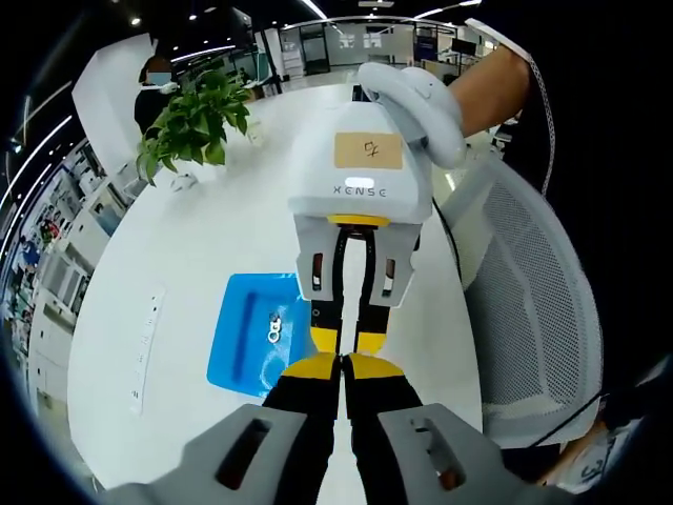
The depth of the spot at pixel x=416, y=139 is 8.1 cm.
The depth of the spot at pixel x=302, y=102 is 103.3 cm.
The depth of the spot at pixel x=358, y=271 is 35.0 cm.
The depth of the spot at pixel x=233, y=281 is 30.5 cm.
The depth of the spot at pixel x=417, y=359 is 25.8 cm.
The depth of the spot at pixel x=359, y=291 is 32.8 cm.
